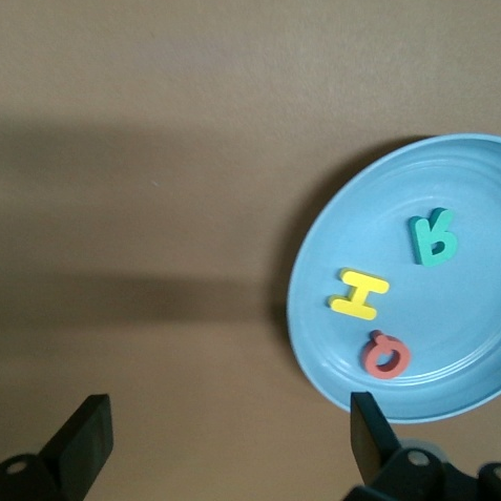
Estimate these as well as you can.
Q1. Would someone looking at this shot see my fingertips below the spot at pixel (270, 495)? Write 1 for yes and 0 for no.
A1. 0.

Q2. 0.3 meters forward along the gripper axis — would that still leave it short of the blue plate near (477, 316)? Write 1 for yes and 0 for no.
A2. 0

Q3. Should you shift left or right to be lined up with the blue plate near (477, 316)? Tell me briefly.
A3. Relative to the end effector, the blue plate near (477, 316) falls on the right.

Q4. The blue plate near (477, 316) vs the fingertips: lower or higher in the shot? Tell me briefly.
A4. In the shot, the blue plate near (477, 316) appears higher than the fingertips.

